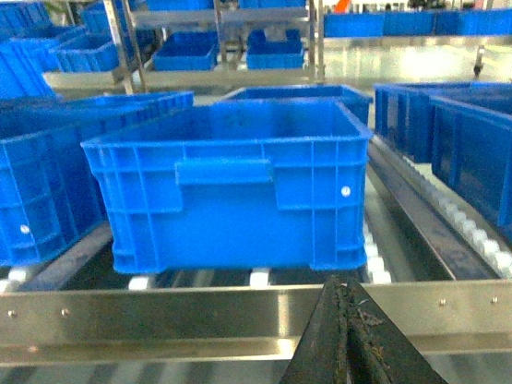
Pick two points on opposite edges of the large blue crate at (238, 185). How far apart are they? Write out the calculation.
True size ≈ 29.5 cm
Edges: (100, 188), (363, 183)
Apparent size = √((363 − 100)² + (188 − 183)²) = 263 px
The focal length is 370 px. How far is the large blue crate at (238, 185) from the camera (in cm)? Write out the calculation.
Distance = focal length × true size ÷ apparent size = 370 × 29.5 ÷ 263 = 41.5 cm
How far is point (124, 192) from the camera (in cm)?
41.0
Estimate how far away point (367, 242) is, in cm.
52.5
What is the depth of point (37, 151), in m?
0.459
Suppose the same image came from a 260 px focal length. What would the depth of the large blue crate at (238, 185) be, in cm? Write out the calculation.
Distance = focal length × true size ÷ apparent size = 260 × 29.5 ÷ 263 = 29.2 cm
